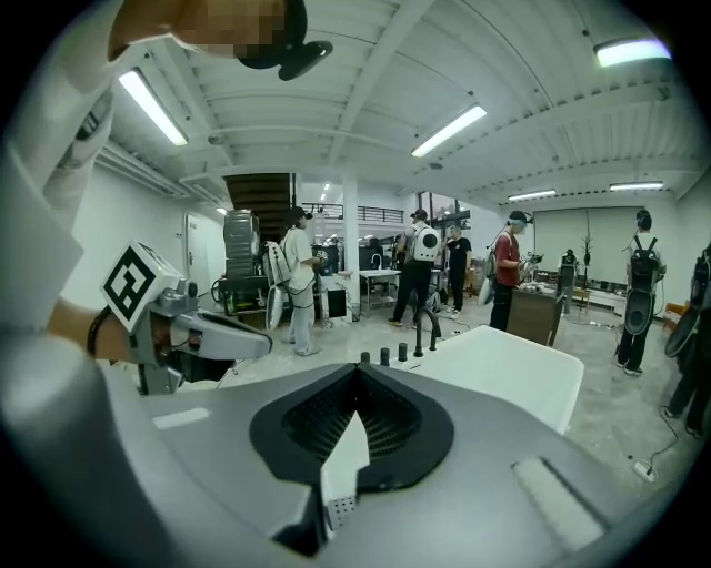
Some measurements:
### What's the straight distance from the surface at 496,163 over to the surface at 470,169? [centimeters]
Best guess: 50.6 cm.

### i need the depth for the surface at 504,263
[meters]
It's about 1.447 m away.

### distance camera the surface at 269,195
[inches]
Roughly 117.1 in.

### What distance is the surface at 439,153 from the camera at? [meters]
Roughly 2.224 m from the viewpoint.

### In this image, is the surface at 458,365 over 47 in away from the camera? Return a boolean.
False

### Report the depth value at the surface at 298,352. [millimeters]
Depth: 1745 mm.

